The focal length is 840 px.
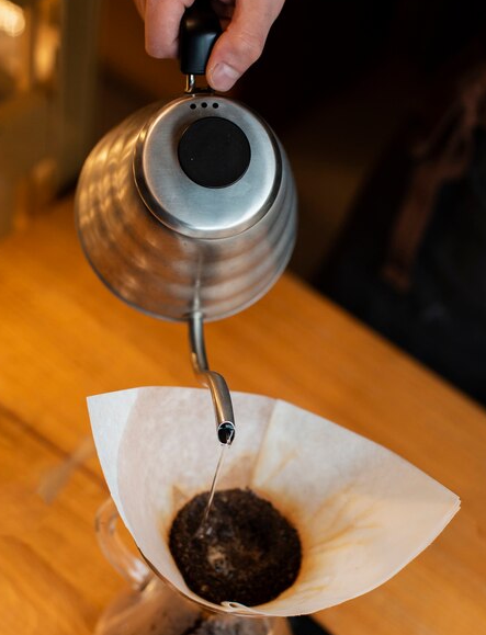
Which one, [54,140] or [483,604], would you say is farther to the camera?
[54,140]

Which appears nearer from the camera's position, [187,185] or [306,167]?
[187,185]

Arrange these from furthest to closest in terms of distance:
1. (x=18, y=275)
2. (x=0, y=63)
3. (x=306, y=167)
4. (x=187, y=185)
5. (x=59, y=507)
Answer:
(x=306, y=167), (x=0, y=63), (x=18, y=275), (x=59, y=507), (x=187, y=185)

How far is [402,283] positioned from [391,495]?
30.2 inches

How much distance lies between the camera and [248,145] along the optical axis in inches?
22.0

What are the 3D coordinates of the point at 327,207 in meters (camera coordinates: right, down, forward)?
(0.20, -0.26, 1.95)

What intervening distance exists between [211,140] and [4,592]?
0.44 m

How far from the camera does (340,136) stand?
213 cm

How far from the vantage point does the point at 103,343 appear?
91 cm

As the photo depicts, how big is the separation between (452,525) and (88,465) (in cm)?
37

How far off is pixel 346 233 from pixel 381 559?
0.92 metres

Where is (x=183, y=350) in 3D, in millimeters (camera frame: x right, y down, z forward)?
(-65, 36, 924)

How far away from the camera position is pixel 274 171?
0.57 meters

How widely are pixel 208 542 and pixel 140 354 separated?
36 centimetres

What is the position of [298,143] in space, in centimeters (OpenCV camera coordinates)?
(14, -43, 208)

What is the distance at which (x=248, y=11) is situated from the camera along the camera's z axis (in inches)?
24.5

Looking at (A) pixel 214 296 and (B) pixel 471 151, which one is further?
(B) pixel 471 151

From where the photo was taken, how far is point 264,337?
96 centimetres

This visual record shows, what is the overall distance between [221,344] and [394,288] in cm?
48

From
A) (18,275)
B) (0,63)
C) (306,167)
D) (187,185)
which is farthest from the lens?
(306,167)

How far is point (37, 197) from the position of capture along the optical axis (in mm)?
1268

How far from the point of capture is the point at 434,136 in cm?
123

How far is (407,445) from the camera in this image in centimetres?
89
